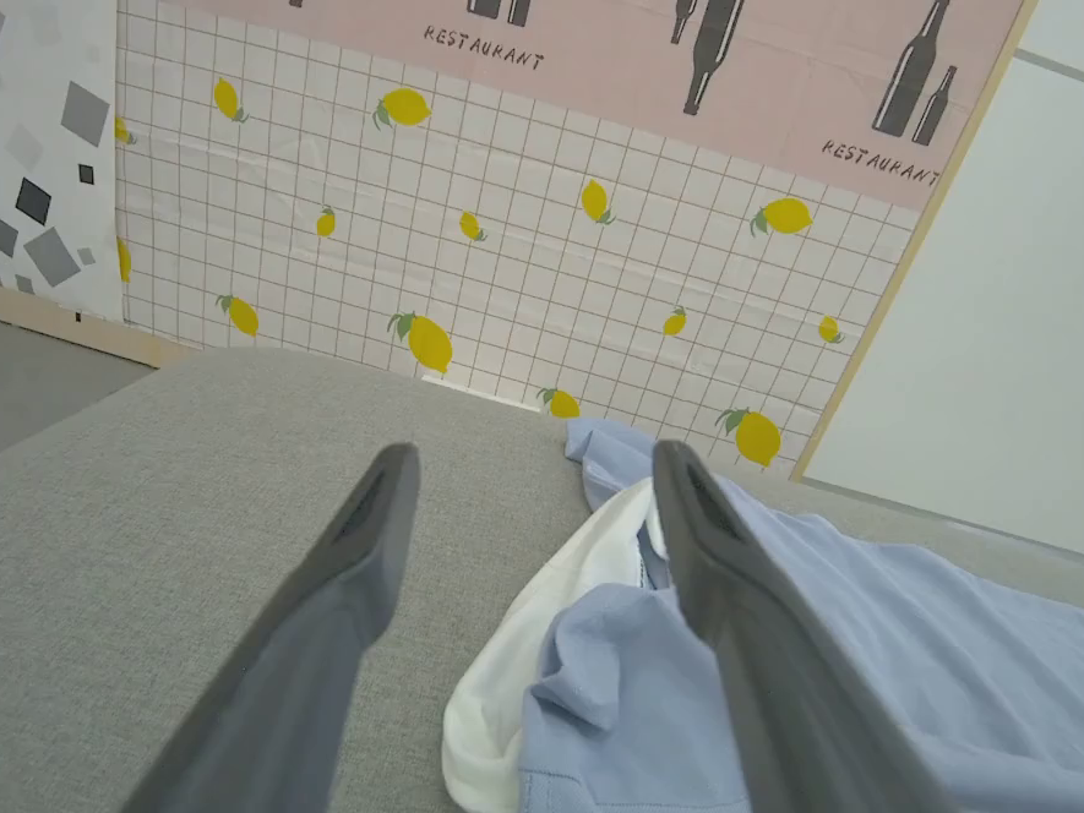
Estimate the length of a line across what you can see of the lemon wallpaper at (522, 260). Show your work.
True span ≈ 126.4 cm
Edges: (117, 157), (854, 345)
Apparent span = sqrt((854 - 117)^2 + (345 - 157)^2) = 761 px
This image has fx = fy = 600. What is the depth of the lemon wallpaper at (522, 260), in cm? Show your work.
Distance = focal length * true span / apparent span = 600 * 126.4 / 761 = 99.7 cm
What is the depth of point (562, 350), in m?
1.026
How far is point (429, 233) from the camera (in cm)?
97.4
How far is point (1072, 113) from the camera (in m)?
0.921
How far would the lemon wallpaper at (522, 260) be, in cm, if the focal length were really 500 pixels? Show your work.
Distance = focal length * true span / apparent span = 500 * 126.4 / 761 = 83.0 cm
